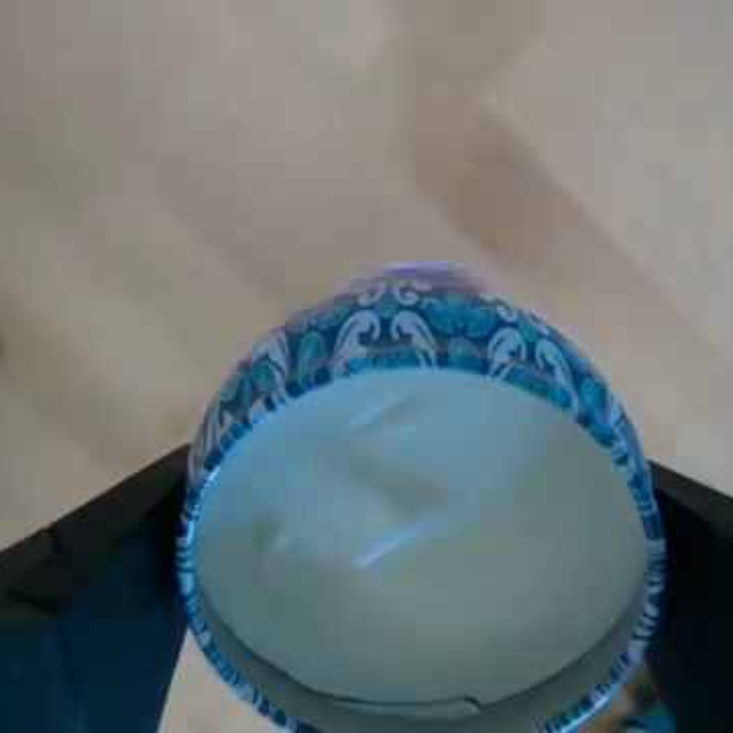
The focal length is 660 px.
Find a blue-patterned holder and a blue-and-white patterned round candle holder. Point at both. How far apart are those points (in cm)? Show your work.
Blue-patterned holder: at (416, 318), depth ≈ 7.4 cm
Blue-and-white patterned round candle holder: at (420, 540), depth ≈ 8.6 cm
Offset in the image plane ≈ 2.8 cm
Depth offset = 8.6 − 7.4 = 1.2 cm
Total distance = √(offset in the image plane² + depth offset²) = √(2.8² + 1.2²) = 3.0 cm
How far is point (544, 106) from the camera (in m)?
0.30
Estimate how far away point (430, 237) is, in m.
0.32
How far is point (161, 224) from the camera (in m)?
0.34
